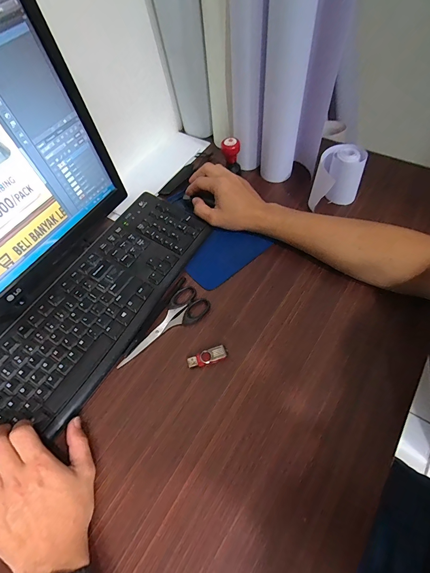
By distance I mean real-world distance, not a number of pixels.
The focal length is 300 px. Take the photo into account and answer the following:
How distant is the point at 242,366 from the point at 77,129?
0.366 m

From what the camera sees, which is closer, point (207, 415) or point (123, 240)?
point (207, 415)

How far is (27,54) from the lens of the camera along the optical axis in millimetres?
303

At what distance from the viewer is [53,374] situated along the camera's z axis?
399mm

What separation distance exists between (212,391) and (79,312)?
22.0cm

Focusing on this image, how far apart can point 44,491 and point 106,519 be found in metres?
0.076

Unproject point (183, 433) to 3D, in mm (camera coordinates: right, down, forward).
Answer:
(-39, 179, 371)

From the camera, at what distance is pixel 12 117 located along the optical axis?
31.4 cm

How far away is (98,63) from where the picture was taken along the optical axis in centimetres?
53.5

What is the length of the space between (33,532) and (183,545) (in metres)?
0.145

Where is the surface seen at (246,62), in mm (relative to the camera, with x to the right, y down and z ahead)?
(46, -330, 448)

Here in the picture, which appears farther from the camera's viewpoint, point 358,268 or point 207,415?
point 358,268

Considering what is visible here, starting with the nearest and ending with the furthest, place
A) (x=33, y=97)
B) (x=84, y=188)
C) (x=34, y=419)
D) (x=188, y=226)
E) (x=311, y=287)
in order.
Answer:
(x=33, y=97) → (x=34, y=419) → (x=84, y=188) → (x=311, y=287) → (x=188, y=226)

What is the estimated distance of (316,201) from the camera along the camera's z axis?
52.7 centimetres

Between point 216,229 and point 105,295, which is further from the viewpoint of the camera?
point 216,229

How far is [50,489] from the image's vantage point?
304 mm

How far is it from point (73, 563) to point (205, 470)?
14.6cm

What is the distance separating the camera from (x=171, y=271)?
0.474 metres

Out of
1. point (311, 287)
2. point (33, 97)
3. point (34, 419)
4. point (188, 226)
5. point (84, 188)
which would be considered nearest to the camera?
point (33, 97)

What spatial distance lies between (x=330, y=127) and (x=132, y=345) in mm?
615

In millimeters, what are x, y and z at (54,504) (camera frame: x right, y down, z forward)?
(-159, 215, 301)

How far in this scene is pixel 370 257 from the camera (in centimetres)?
42.2

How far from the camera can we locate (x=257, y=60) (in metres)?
0.441
